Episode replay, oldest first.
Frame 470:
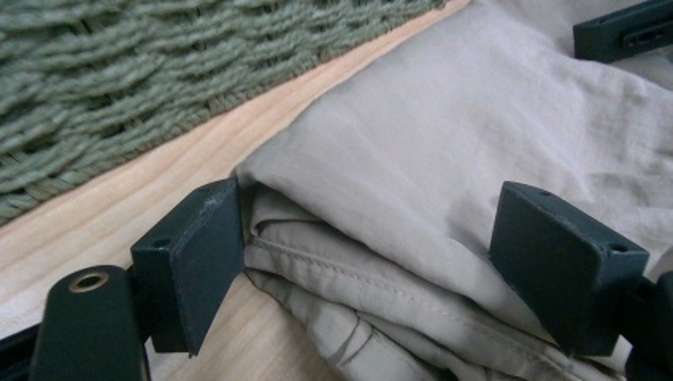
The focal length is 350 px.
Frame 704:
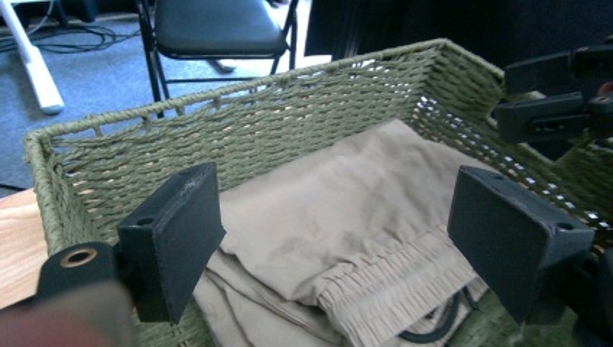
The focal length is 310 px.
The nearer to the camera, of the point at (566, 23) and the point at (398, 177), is the point at (398, 177).
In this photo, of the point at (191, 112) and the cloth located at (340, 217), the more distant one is the cloth located at (340, 217).
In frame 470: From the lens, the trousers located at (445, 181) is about 4.1 inches away.
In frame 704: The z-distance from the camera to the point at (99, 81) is 53.9 inches.
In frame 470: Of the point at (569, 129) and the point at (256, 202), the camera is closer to the point at (256, 202).
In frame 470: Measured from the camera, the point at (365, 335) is 3.2 inches away.
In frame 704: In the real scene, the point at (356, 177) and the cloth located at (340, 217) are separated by 1.9 inches, point to point.
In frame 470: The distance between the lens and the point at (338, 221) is 3.1 inches.
